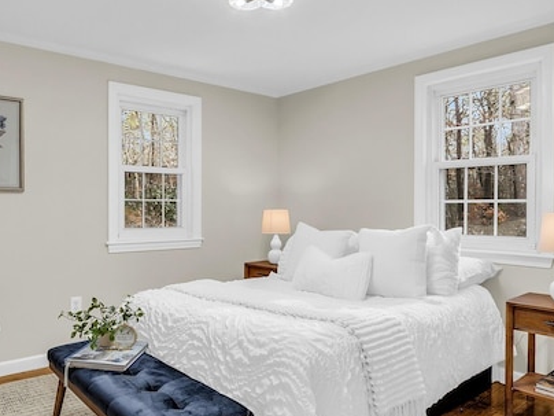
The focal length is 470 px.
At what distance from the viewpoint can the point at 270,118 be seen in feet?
16.6

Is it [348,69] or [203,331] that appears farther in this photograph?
[348,69]

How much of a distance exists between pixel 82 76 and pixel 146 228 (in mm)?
1387

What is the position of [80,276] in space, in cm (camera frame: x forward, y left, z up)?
(356, 155, -54)

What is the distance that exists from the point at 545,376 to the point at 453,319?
32.0 inches

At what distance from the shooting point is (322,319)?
7.51 feet

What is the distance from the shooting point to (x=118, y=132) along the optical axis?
12.5 ft

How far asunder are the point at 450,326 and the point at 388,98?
6.88ft

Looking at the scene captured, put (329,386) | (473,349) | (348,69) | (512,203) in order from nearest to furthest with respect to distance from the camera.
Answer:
1. (329,386)
2. (473,349)
3. (512,203)
4. (348,69)

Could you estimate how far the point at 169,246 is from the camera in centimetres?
416

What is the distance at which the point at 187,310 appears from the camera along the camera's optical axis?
2443 millimetres

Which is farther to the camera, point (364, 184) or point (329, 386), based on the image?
point (364, 184)

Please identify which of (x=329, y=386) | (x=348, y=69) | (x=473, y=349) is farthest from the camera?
(x=348, y=69)

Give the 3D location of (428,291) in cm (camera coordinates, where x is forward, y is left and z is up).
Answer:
(313, -94, -53)

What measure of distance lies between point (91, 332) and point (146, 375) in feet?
1.28

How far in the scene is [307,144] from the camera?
4.80 meters

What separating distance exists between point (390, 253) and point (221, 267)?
193 cm

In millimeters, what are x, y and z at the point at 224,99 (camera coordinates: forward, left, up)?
(4610, 529, 1068)

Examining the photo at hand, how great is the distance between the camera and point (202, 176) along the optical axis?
442 centimetres

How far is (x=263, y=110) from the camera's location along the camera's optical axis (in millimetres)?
4986

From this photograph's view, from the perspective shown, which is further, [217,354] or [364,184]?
[364,184]

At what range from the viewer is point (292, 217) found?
195 inches

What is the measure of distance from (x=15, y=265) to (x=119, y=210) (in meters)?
0.94
